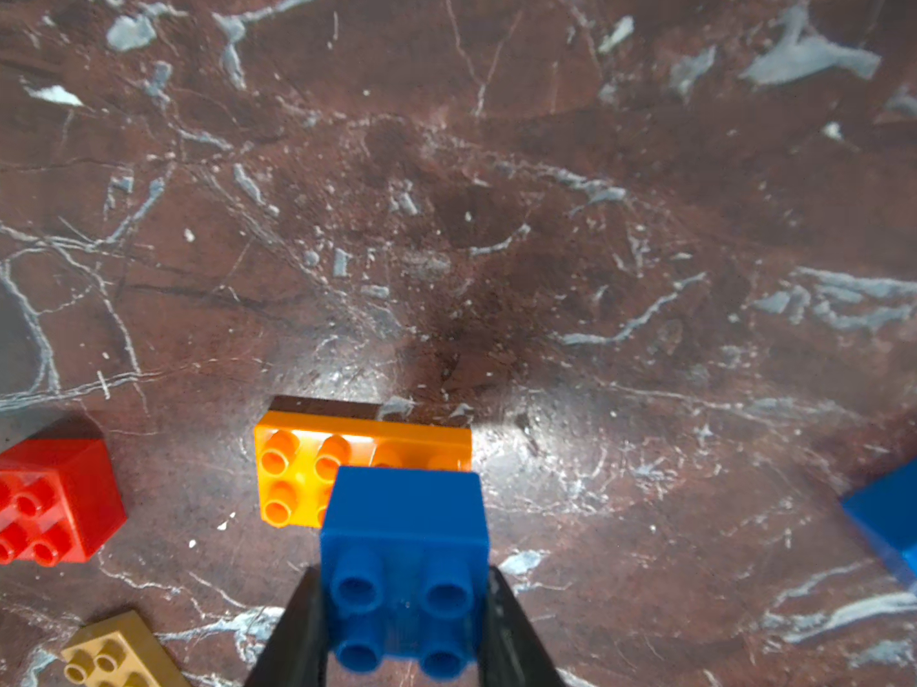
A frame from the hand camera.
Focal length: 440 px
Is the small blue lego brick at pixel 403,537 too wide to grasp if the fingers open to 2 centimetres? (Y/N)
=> Y
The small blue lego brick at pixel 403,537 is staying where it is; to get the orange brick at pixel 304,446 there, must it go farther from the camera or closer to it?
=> closer
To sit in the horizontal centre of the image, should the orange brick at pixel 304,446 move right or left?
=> right
